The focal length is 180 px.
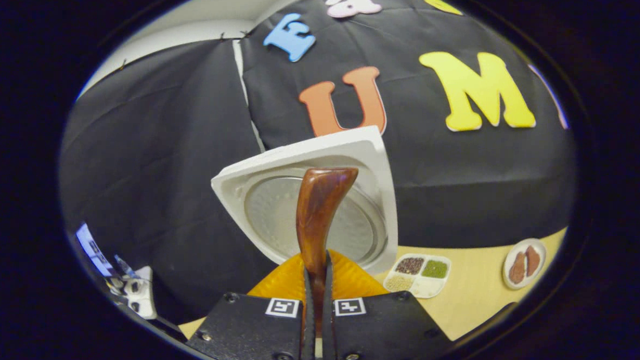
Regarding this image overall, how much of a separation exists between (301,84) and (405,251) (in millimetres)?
768

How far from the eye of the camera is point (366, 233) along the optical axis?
182 mm

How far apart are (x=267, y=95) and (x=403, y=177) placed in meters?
0.68

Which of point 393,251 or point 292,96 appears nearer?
point 393,251

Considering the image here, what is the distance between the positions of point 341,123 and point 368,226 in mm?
466

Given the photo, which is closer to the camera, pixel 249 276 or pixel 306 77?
pixel 306 77

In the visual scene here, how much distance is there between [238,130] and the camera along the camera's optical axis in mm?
705

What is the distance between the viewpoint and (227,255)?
721mm

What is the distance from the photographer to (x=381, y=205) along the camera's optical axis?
152 millimetres

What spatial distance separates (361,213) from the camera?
168 mm

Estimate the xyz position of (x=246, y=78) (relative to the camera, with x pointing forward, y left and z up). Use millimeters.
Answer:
(700, 380, 605)

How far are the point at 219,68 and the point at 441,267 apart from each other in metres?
1.24

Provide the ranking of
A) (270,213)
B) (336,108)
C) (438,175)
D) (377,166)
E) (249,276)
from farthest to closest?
(249,276) > (336,108) > (438,175) > (270,213) > (377,166)

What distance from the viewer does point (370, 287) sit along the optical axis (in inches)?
3.09

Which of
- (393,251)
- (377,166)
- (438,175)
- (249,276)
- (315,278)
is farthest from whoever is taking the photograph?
(249,276)

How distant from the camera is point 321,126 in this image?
0.59 m

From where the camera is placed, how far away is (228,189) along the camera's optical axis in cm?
20.4

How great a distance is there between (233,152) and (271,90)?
1.176 ft

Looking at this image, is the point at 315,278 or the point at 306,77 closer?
the point at 315,278

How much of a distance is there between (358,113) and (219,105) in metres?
0.62

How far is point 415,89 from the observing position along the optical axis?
383 mm

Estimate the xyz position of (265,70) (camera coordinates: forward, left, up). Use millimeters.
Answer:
(650, 259, 603)

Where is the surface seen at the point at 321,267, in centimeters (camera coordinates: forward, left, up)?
(10.5, -0.1, -6.8)
